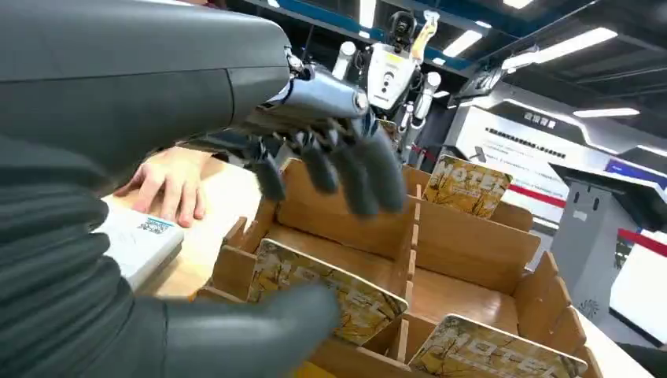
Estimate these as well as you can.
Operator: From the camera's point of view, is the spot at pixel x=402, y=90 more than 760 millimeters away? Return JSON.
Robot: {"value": true}
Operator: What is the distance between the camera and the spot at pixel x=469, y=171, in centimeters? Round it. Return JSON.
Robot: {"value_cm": 23}
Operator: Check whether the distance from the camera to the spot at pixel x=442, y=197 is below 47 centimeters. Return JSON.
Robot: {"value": true}
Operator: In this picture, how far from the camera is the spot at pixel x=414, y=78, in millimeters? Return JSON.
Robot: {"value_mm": 1917}
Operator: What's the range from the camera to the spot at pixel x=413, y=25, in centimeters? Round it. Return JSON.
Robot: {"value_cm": 189}
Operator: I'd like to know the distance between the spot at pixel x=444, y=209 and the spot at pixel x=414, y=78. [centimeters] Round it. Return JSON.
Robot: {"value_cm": 183}
